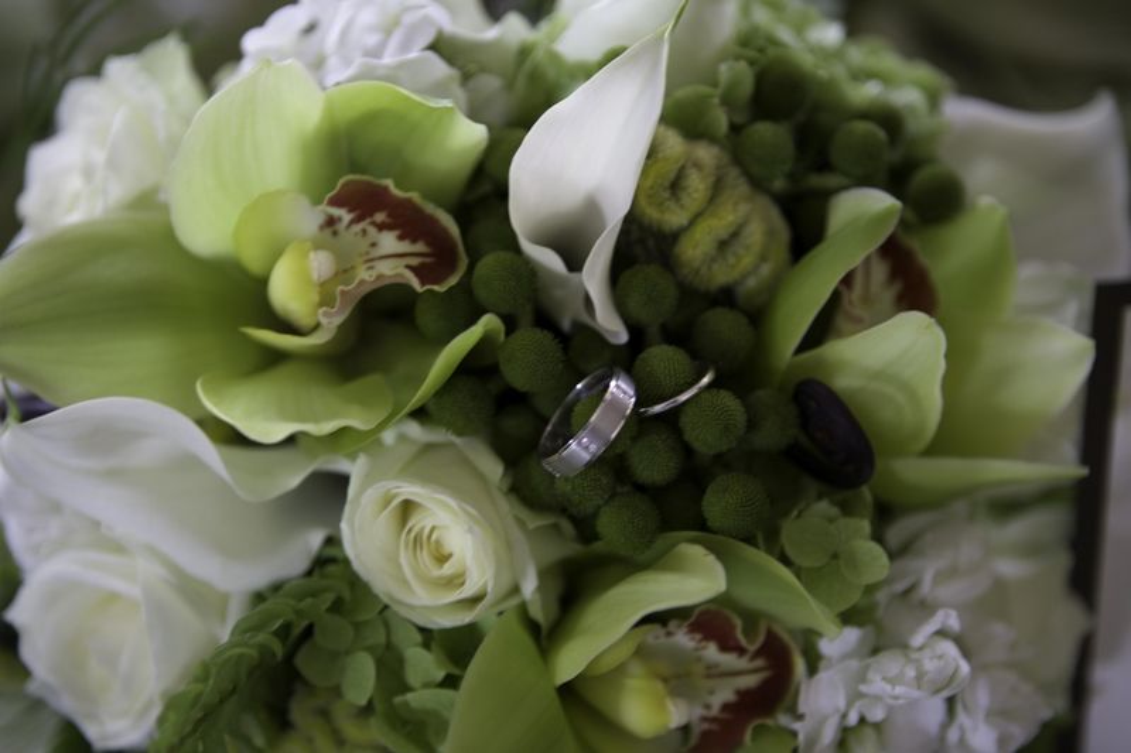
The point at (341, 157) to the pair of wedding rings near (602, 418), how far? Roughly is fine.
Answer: My estimate is 0.08 meters.
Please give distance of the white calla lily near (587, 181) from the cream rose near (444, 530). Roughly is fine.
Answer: It's about 0.07 meters.
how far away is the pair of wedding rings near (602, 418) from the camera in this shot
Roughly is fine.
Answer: The depth is 0.28 meters.
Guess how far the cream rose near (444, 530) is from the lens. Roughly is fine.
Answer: The camera is 0.30 meters from the cream rose near (444, 530).
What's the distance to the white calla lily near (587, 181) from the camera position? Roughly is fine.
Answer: It's about 0.30 meters away.
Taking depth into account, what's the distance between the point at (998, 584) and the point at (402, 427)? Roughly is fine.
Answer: Around 0.13 meters, point to point.
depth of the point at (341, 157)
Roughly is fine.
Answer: I'd estimate 0.31 meters.
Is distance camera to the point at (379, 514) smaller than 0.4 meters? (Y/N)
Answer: Y
